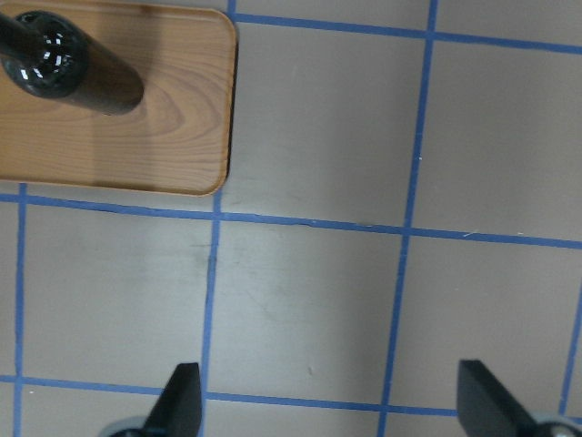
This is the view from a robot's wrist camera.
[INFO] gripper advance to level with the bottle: 19.1cm
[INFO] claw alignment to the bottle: 20.6cm to the left, 16.8cm up
